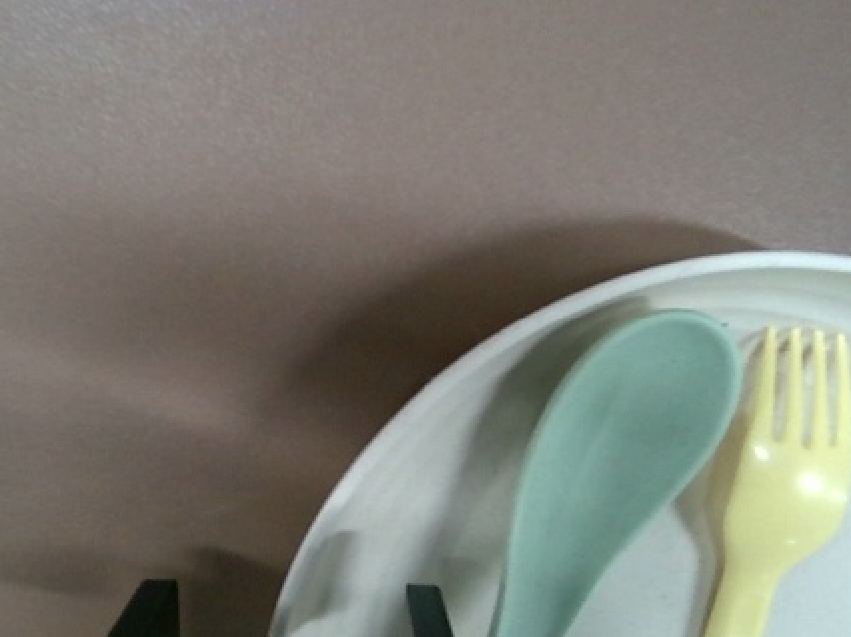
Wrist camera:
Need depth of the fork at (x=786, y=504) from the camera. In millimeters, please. 173 mm
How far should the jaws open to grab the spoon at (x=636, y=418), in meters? 0.03 m
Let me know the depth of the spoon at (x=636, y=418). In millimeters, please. 160 mm
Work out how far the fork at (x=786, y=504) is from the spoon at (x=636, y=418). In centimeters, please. 5 cm
